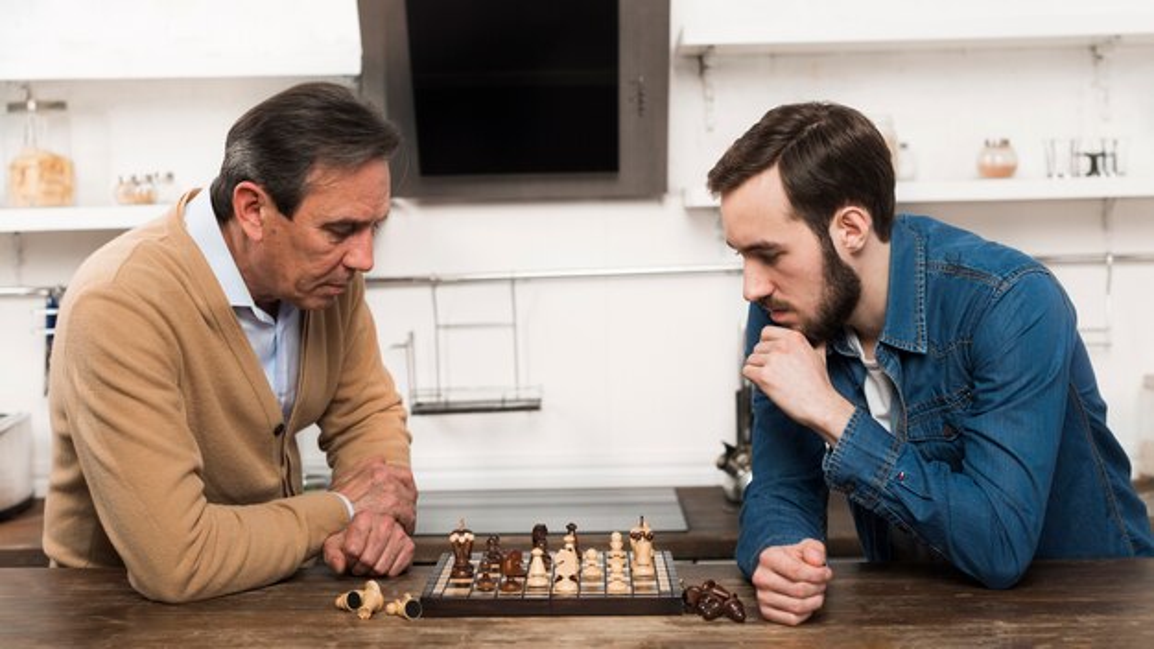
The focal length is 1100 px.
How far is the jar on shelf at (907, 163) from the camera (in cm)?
278.5
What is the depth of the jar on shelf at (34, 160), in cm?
279.8
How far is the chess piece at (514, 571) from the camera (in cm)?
143.5
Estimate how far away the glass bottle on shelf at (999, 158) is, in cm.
276.6
